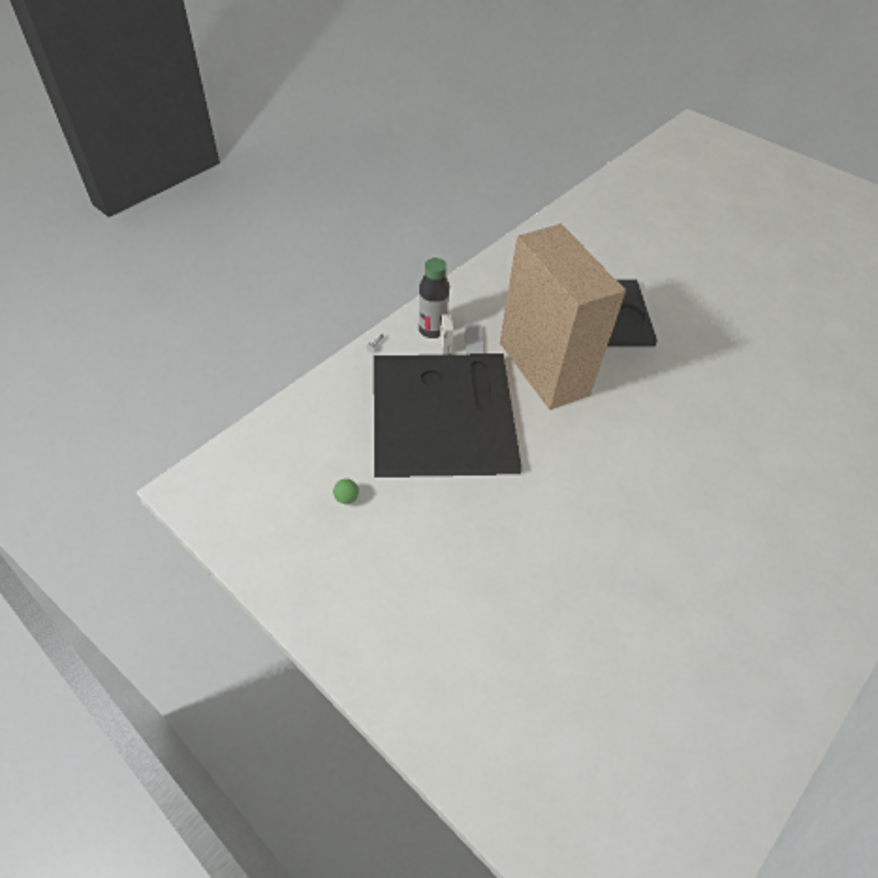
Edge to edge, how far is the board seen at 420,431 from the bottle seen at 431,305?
46mm
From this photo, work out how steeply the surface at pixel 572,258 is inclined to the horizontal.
0°
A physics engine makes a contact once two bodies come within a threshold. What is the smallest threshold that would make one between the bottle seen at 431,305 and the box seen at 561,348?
81mm
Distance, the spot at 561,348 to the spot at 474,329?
197mm
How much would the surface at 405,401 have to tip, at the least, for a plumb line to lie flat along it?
90°
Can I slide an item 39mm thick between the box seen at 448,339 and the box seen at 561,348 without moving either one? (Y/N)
Y
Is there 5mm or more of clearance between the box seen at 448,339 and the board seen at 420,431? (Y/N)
Y
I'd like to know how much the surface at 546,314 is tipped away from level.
90°
